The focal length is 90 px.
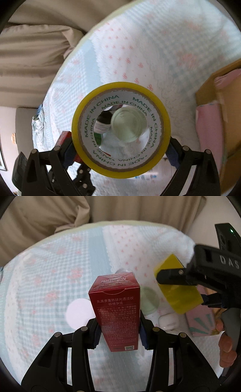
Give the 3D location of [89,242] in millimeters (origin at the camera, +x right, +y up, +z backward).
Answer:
(-129, 193, -334)

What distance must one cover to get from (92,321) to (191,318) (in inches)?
10.48

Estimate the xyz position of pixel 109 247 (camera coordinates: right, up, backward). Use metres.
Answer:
(-0.043, 0.154, -0.323)

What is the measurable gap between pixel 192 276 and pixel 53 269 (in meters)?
0.375

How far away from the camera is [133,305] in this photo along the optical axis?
0.246ft

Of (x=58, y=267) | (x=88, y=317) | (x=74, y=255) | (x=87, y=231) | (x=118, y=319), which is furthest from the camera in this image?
(x=87, y=231)

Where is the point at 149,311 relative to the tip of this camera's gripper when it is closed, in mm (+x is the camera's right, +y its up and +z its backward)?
(66, -17, -68)

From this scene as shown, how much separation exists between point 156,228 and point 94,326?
561 mm

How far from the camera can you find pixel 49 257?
289 mm

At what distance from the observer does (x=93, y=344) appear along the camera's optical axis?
64 mm

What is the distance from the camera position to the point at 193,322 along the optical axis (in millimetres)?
190

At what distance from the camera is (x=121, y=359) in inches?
6.73

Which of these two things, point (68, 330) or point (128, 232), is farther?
point (128, 232)

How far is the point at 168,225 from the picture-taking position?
0.531 m

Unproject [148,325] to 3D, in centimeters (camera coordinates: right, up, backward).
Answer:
(2.7, -3.6, -8.4)

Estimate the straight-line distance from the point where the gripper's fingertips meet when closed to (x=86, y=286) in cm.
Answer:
15.6

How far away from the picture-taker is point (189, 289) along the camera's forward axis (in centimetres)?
9.1

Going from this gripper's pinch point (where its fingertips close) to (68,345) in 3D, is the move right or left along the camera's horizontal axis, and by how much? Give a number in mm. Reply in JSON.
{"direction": "left", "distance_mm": 44}

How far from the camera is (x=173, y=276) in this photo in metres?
0.094

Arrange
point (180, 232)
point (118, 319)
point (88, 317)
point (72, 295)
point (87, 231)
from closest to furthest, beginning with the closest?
1. point (118, 319)
2. point (88, 317)
3. point (72, 295)
4. point (87, 231)
5. point (180, 232)

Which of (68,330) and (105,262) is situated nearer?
(68,330)

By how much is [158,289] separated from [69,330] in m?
0.271

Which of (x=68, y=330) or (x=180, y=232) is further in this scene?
(x=180, y=232)

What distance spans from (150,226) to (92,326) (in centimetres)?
57.1

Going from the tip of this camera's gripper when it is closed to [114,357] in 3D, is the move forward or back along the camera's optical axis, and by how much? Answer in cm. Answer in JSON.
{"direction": "forward", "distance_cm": 4.2}

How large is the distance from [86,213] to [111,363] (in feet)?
2.110

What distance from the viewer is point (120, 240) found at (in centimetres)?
34.5
